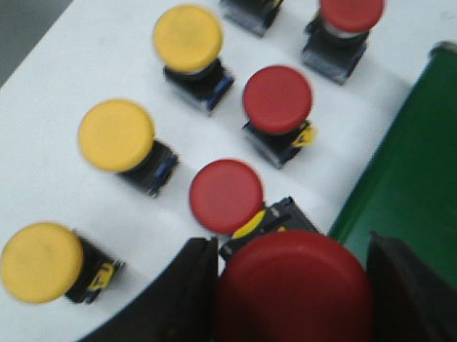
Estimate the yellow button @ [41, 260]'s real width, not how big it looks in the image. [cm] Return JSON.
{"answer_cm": 3.8}
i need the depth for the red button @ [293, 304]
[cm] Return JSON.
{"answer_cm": 10.8}
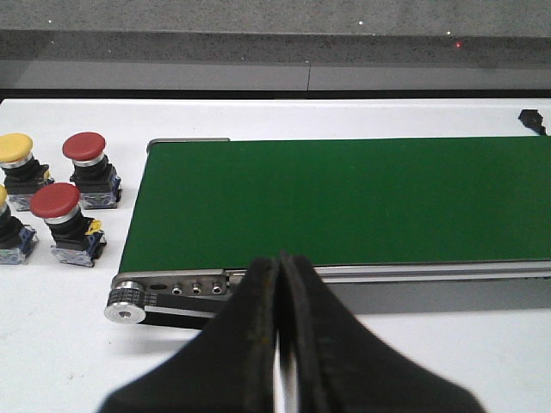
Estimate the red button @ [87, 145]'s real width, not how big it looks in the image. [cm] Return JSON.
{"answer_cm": 3.6}
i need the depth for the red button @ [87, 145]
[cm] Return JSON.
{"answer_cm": 39.3}
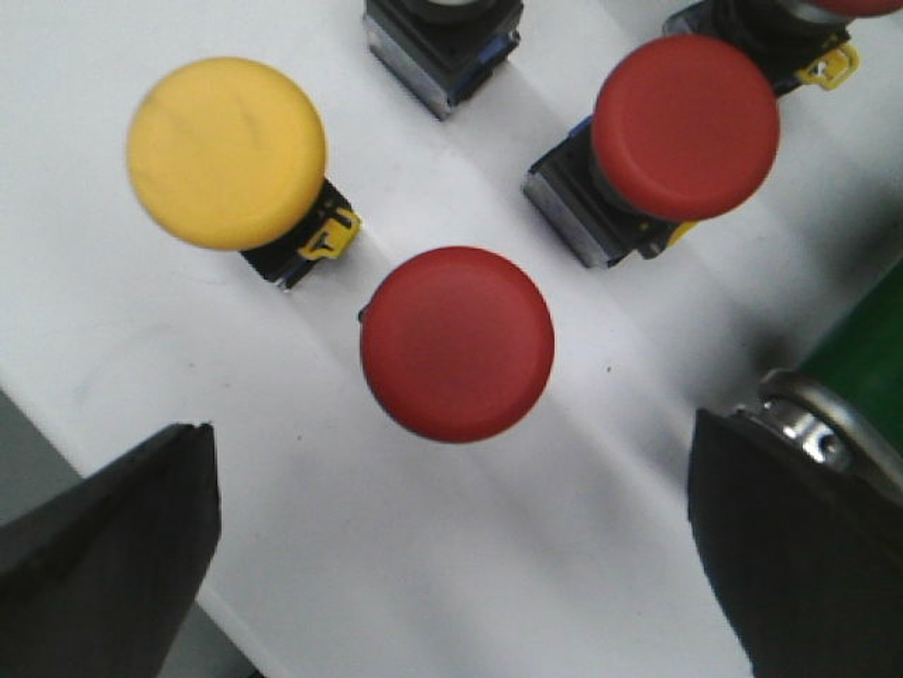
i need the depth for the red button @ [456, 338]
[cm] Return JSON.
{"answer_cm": 13.4}
